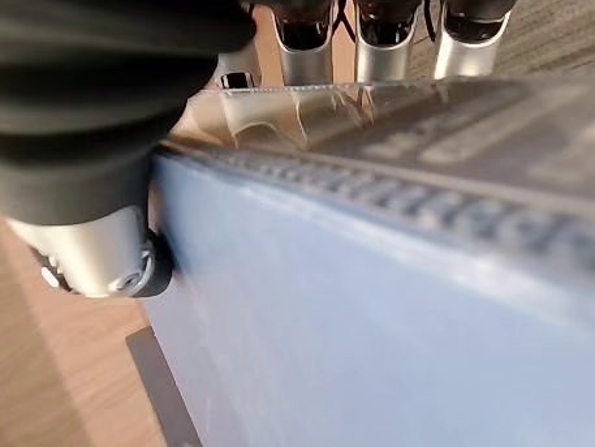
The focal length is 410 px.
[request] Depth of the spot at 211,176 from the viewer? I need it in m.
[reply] Approximately 0.073m
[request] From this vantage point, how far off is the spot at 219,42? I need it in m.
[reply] Approximately 0.062m
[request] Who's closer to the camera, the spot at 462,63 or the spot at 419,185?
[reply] The spot at 419,185
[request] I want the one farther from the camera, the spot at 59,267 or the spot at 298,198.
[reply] The spot at 59,267
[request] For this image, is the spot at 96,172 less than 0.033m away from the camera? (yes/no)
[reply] No
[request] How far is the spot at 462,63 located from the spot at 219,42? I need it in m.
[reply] Approximately 0.094m
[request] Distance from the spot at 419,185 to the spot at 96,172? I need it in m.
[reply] Approximately 0.055m
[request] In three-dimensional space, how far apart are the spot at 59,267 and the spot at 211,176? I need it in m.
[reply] Approximately 0.046m
